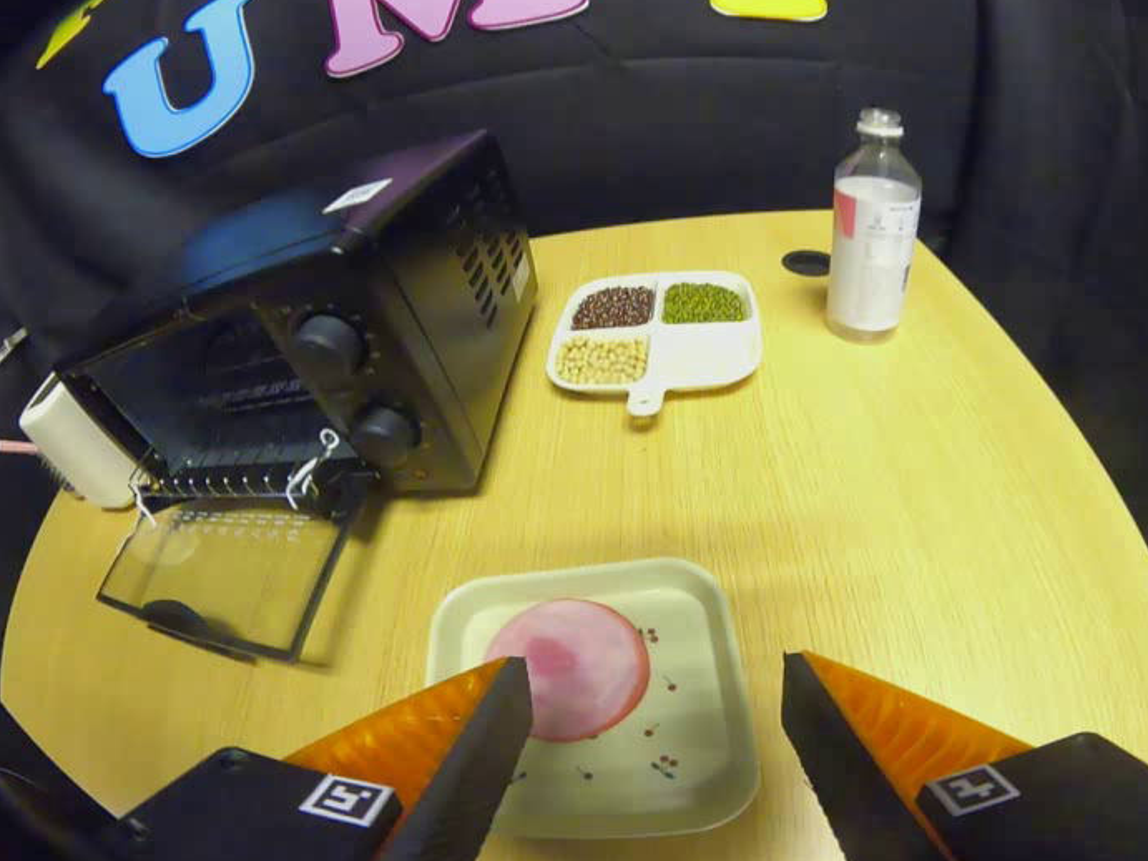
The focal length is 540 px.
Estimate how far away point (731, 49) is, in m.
0.513
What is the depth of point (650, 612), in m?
0.265
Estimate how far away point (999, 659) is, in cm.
21.2
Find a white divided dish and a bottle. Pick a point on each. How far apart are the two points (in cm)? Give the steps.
White divided dish: at (703, 356), depth ≈ 38.2 cm
Bottle: at (873, 182), depth ≈ 30.1 cm
Offset across the image ≈ 17.1 cm
Depth offset = 38.2 - 30.1 = 8.1 cm
Distance = sqrt(offset across the image^2 + depth offset^2) = sqrt(17.1^2 + 8.1^2) = 18.9 cm
